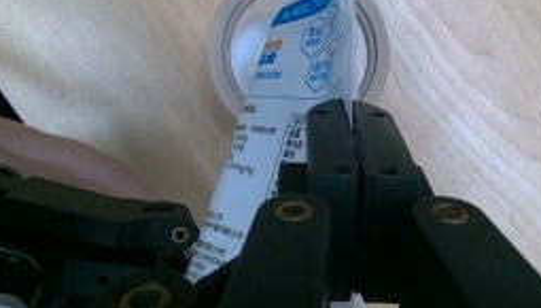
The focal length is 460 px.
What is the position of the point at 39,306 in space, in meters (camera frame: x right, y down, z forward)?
(-0.062, 0.041, 0.131)

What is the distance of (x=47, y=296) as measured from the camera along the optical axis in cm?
13.4

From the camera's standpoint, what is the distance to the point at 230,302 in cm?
5.7

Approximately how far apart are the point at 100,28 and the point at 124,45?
0.057 feet

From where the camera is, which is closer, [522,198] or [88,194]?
[88,194]

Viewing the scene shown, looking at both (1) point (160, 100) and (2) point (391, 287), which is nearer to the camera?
(2) point (391, 287)

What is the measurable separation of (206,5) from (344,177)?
0.757 feet

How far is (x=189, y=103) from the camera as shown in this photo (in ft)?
0.942

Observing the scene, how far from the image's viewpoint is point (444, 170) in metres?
0.293

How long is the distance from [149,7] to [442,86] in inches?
7.54

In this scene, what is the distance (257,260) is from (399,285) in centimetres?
3.3

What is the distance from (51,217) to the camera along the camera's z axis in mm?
131

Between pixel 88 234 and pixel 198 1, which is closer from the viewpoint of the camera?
pixel 88 234

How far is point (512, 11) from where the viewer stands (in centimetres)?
28.9

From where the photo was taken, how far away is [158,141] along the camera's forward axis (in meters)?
0.288

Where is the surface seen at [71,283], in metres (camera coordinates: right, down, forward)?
(-0.055, 0.036, 0.136)

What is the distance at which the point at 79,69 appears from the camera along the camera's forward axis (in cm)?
28.5

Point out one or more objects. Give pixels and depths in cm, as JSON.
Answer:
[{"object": "tape roll", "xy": [228, 47], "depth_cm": 19.5}]
